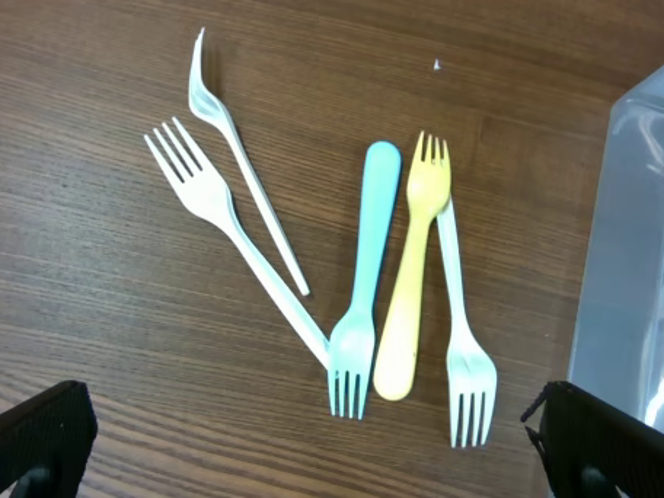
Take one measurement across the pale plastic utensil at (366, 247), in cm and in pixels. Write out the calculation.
True size ≈ 15.9 cm
Opposite edges: (341, 415), (382, 141)
Apparent size = sqrt((382 - 341)^2 + (415 - 141)^2) = 277 px
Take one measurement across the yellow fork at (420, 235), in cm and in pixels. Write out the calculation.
True size ≈ 15.8 cm
Opposite edges: (391, 400), (437, 139)
Apparent size = sqrt((437 - 391)^2 + (400 - 139)^2) = 265 px
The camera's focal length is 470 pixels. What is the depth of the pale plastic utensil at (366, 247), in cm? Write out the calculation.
Distance from the camera = focal length * true size / apparent size = 470 * 15.9 / 277 = 27.0 cm
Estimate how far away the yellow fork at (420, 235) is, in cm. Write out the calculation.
Distance from the camera = focal length * true size / apparent size = 470 * 15.8 / 265 = 28.0 cm
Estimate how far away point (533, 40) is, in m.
0.322
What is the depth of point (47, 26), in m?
0.286
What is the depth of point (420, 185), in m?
0.281
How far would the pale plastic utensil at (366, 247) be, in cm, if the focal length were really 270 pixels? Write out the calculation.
Distance from the camera = focal length * true size / apparent size = 270 * 15.9 / 277 = 15.5 cm
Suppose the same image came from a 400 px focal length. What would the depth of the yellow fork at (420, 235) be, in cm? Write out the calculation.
Distance from the camera = focal length * true size / apparent size = 400 * 15.8 / 265 = 23.8 cm
